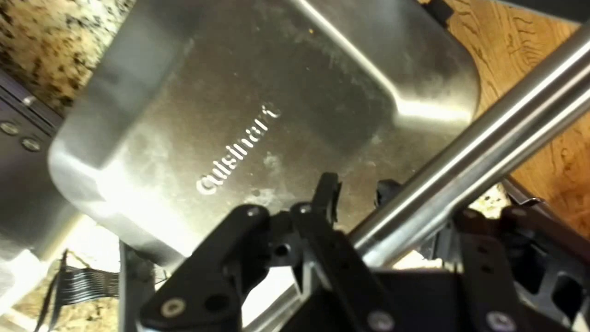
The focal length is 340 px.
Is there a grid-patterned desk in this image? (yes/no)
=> No
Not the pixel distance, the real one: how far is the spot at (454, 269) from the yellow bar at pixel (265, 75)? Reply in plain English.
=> This photo doesn't show any yellow bar.
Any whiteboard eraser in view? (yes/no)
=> No
